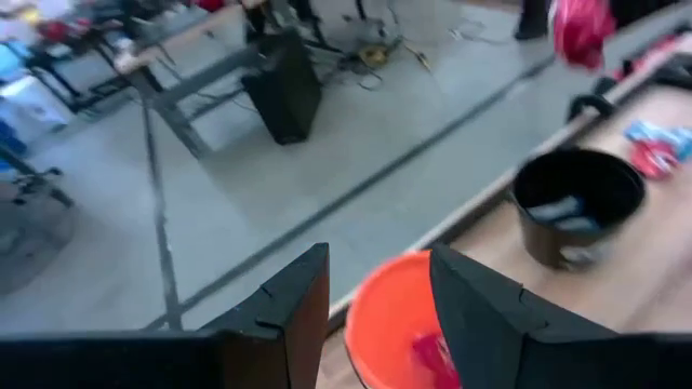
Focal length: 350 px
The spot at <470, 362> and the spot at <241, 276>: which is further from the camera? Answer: That would be the spot at <241, 276>.
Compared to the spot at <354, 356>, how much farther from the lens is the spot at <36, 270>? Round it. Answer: Close to 7 feet.
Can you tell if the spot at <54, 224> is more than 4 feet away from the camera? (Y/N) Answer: Y
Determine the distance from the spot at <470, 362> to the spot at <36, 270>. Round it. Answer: Close to 11 feet.
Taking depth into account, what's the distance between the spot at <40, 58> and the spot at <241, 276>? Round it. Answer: About 14 feet apart.
